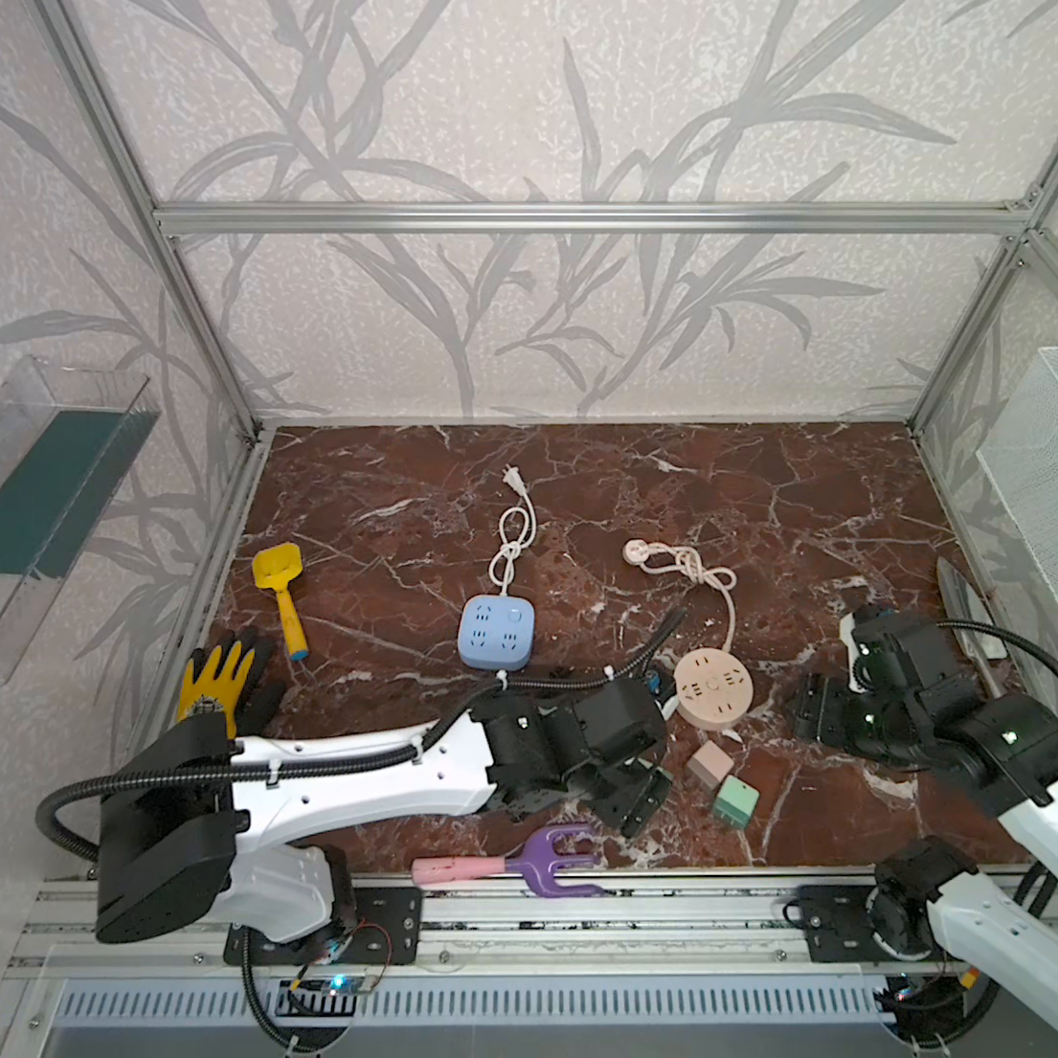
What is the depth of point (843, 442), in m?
1.224
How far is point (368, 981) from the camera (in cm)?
71.4
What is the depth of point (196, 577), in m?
1.097
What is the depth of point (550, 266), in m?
1.053
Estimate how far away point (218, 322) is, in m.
1.113
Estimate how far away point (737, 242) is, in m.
1.030
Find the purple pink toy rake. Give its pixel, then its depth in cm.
(539, 861), 78.2 cm
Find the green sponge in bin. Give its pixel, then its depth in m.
(54, 499), 0.652 m
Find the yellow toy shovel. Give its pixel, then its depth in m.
(275, 567), 1.028 m
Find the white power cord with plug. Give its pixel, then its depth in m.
(517, 525), 1.096 m
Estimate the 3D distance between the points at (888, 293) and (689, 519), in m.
0.466
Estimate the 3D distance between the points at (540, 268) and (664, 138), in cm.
25.1
